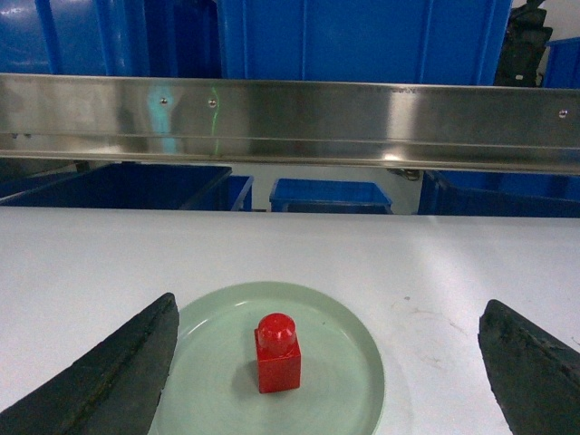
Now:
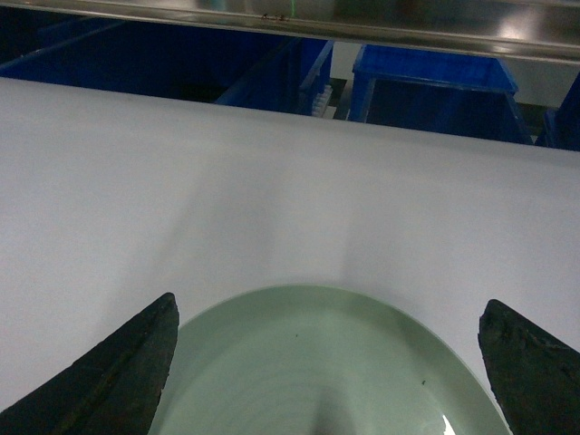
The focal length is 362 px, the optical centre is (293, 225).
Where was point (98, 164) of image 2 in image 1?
[101, 248]
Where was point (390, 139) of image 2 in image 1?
[294, 219]
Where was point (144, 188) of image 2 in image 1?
[138, 257]
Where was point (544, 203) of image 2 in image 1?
[384, 241]
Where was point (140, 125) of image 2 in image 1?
[127, 225]
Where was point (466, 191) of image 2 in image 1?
[340, 240]
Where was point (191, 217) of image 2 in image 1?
[173, 269]
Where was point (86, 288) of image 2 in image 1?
[108, 312]
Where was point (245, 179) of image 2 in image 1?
[205, 247]
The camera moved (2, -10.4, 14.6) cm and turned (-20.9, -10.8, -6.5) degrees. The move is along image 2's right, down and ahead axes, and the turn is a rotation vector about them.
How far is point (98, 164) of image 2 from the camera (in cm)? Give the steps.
Match in image 1: (101, 248)
Lens distortion: small
With the camera's turn undone = (101, 248) rotated by (20.9, 10.8, 6.5) degrees = (180, 98)
Shift in x = 180 - 98 = 82 px
Pixels from centre = 180 - 293 = -113 px
Depth = (focal length × move right - pixels from centre × move ahead) / shift = (362 × 2 - (-113) × 14.6) / 82 = (724 - (-1649.8)) / 82 = 2373.8 / 82 = 28.9 cm
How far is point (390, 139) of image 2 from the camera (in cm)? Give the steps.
Match in image 1: (294, 219)
Lens distortion: small
With the camera's turn undone = (294, 219) rotated by (20.9, 10.8, 6.5) degrees = (375, 83)
Shift in y = 83 - 139 = -56 px
Pixels from centre = 83 - 225 = -142 px
Depth = (focal length × move down - pixels from centre × move ahead) / shift = (362 × (-10.4) - (-142) × 14.6) / (-56) = (-3764.8 - (-2073.2)) / (-56) = -1691.6 / (-56) = 30.2 cm
